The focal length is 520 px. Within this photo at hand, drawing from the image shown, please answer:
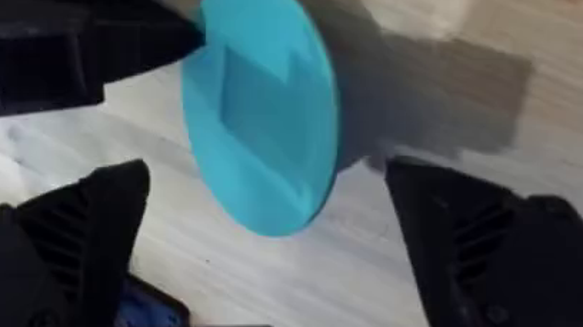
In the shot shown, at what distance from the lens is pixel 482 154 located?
223 mm

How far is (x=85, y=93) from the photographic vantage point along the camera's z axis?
204 millimetres

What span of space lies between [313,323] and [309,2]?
0.682ft

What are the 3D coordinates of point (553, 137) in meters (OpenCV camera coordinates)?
(0.100, -0.010, 0.206)

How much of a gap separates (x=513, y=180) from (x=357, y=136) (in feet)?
0.224

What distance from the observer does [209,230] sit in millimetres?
337

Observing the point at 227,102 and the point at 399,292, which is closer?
the point at 227,102

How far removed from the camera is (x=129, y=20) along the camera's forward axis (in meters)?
0.214

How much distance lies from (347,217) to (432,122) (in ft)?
0.248

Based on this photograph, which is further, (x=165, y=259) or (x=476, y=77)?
(x=165, y=259)

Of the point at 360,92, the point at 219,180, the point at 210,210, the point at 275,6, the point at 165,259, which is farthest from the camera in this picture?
the point at 165,259

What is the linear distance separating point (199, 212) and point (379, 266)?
0.117 m

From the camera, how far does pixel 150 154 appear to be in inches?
12.72

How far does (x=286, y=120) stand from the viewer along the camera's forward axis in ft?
0.695

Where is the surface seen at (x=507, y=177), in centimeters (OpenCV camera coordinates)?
(9.0, 0.6, 22.4)

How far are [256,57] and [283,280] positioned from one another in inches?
6.41

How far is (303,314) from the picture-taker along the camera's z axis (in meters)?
0.339

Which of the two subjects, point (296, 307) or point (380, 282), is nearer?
point (380, 282)

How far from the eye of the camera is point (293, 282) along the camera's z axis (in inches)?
12.82

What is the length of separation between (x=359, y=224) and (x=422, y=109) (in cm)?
7.8

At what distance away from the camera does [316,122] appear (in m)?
0.196

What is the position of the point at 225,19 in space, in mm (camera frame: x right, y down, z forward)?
(-30, -64, 227)

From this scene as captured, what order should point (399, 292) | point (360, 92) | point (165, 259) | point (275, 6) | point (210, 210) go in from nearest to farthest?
point (275, 6), point (360, 92), point (399, 292), point (210, 210), point (165, 259)
